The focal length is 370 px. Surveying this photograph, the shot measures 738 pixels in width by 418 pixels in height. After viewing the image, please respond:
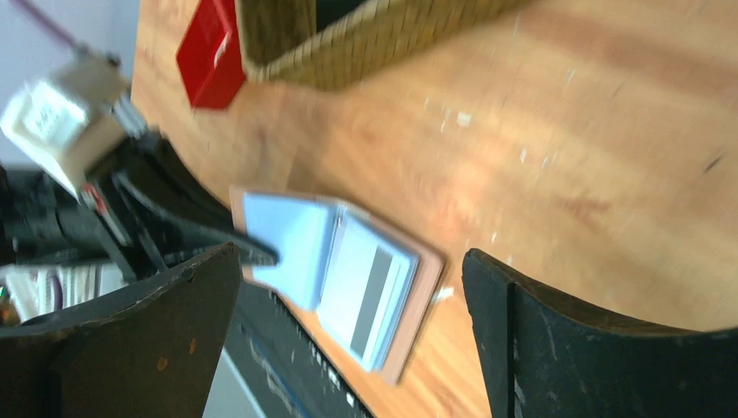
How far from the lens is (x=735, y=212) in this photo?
137mm

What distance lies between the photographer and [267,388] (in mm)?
366

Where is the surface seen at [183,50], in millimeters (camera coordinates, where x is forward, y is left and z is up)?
(354, 174, 150)

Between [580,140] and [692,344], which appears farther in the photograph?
[580,140]

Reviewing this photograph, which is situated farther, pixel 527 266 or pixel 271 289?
pixel 271 289

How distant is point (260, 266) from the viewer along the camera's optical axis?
287 millimetres

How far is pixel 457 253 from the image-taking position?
21.6cm

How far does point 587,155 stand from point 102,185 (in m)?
0.264

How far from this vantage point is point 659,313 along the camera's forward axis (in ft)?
0.508

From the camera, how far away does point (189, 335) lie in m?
0.107

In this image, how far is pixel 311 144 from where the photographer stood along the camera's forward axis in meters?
0.295

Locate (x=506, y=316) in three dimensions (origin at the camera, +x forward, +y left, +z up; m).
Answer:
(0.101, -0.038, -0.030)

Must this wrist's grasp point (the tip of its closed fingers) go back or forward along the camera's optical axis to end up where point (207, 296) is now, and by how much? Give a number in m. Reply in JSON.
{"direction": "back", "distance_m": 0.031}

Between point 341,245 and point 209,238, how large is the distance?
3.70 inches

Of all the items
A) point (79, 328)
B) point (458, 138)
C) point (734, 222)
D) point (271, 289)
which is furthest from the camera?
point (271, 289)

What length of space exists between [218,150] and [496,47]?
0.303 metres

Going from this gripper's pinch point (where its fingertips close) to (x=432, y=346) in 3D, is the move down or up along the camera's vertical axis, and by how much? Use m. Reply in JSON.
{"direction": "down", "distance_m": 0.069}

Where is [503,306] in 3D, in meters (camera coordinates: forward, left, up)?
(0.103, -0.038, -0.027)

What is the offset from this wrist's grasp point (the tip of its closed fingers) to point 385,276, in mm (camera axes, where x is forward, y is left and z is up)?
(96, -19, -28)

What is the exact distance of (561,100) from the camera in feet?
0.567

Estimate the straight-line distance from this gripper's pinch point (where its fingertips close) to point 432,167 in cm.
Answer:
9.6

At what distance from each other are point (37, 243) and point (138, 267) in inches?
2.87

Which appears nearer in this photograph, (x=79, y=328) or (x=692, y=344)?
(x=692, y=344)

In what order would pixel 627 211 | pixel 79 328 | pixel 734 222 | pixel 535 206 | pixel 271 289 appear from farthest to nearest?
pixel 271 289, pixel 535 206, pixel 627 211, pixel 734 222, pixel 79 328

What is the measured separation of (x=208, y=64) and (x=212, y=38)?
0.95 inches

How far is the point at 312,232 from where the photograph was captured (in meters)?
0.268

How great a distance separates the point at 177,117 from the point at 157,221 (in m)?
0.257
